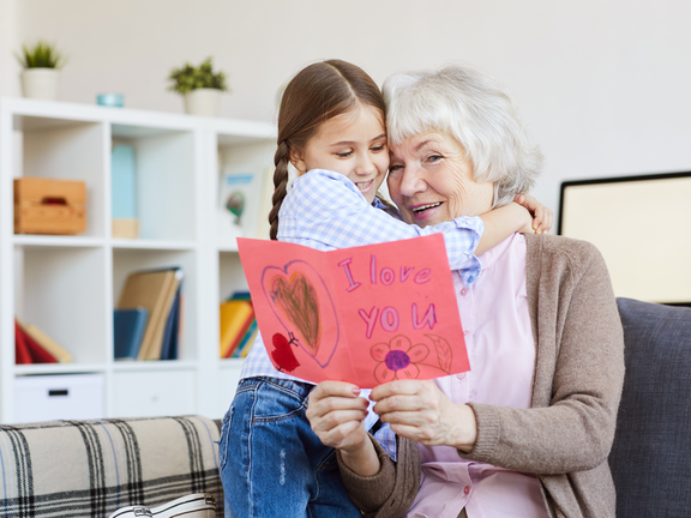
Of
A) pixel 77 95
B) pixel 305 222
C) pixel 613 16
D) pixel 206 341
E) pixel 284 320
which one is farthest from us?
pixel 77 95

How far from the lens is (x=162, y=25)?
404cm

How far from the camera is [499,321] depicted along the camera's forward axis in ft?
4.33

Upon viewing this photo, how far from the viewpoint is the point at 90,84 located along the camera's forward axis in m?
4.28

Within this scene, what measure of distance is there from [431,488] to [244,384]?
1.12 feet

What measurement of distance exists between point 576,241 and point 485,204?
18 centimetres

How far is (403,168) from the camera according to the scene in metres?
1.44

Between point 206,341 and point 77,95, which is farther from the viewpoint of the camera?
point 77,95

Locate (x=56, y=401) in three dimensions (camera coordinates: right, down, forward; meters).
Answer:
(-1.00, 0.49, 2.97)

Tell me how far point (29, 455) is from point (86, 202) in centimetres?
192

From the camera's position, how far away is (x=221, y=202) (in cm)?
362

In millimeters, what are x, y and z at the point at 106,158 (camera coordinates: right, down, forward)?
(-870, -364, 3117)

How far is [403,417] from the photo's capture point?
1006mm

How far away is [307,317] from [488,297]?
0.43 metres

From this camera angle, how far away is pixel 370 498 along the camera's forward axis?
1.28m

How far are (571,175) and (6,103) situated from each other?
1906mm

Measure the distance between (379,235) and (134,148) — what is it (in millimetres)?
2475

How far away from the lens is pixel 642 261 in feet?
8.49

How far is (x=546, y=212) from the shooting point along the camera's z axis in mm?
1462

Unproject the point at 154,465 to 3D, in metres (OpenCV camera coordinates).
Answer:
(-0.34, 0.37, 1.53)

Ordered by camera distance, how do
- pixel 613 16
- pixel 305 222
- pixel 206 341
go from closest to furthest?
pixel 305 222 → pixel 613 16 → pixel 206 341

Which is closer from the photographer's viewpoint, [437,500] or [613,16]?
[437,500]

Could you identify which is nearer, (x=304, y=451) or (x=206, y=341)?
(x=304, y=451)
